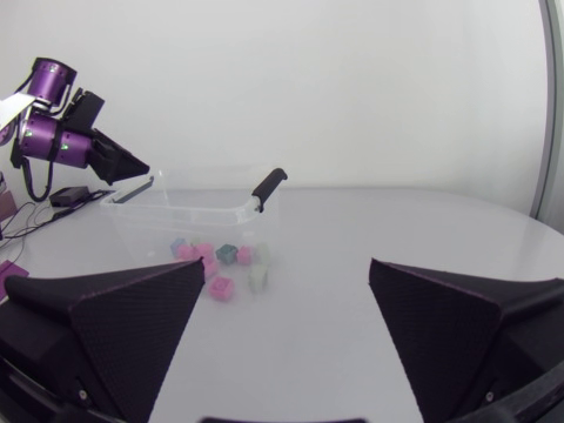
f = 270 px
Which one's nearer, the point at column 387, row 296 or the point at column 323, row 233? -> The point at column 387, row 296.
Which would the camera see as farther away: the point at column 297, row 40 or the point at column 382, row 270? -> The point at column 297, row 40.
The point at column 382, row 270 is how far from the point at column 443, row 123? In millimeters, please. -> 755 mm.
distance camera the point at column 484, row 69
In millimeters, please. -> 536 mm.
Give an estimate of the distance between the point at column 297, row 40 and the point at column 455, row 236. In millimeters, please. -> 638 mm.
